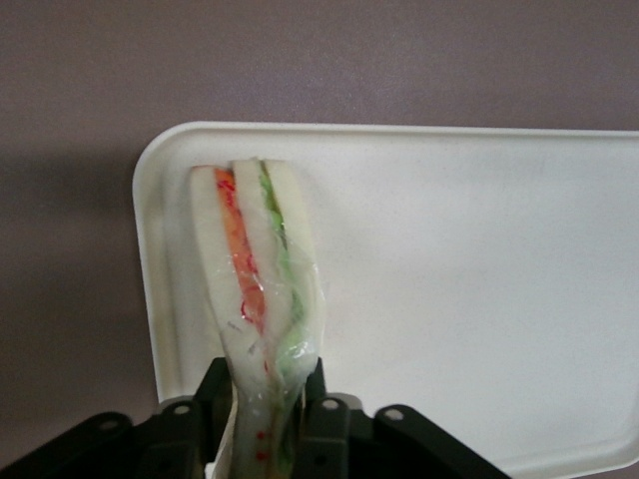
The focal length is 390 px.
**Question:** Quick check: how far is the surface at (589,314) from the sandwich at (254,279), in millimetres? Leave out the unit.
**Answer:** 267

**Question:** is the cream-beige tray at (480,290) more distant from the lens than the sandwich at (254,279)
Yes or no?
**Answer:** yes

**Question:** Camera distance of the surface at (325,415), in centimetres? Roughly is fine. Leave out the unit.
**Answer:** 11

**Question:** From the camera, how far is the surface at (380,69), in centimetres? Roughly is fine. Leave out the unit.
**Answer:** 21

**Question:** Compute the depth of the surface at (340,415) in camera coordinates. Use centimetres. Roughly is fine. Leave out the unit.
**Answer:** 11

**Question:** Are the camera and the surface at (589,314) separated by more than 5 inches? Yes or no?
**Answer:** yes

